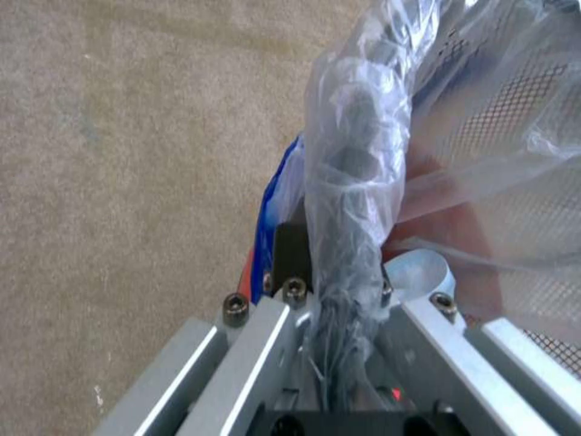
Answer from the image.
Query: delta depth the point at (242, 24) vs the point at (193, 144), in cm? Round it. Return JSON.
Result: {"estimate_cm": 17}
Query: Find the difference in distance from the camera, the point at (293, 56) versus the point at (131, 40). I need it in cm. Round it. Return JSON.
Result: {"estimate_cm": 16}
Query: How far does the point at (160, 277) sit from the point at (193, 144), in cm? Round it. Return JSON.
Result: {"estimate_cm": 19}
